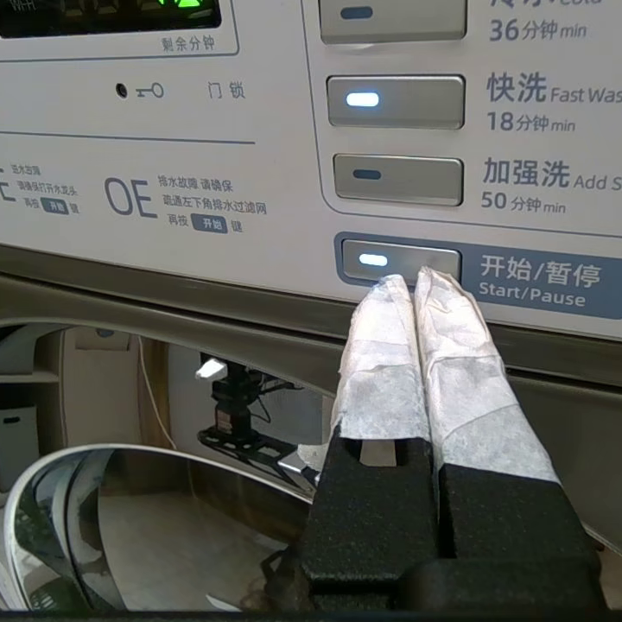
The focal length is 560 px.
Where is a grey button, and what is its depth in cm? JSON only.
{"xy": [373, 100], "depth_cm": 11.7}
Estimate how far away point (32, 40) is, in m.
0.145
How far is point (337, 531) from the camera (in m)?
0.070
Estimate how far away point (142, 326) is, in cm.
18.5
